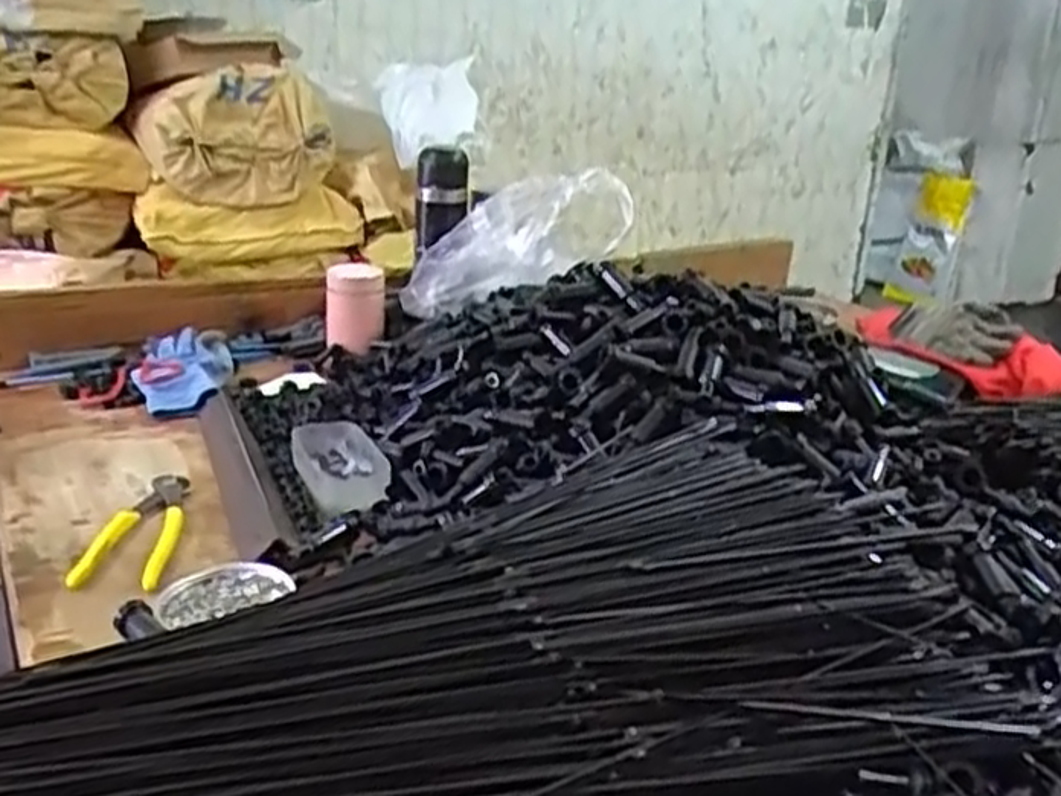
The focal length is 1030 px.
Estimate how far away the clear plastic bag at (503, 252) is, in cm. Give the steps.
Opposite edges: (398, 296), (634, 206)
Physical size ~ 28.6 cm
Size in pixels = sqrt((634 - 398)**2 + (296 - 206)**2) = 253 px
Depth = focal length * physical size / size in pixels = 1030 * 28.6 / 253 = 116.4 cm
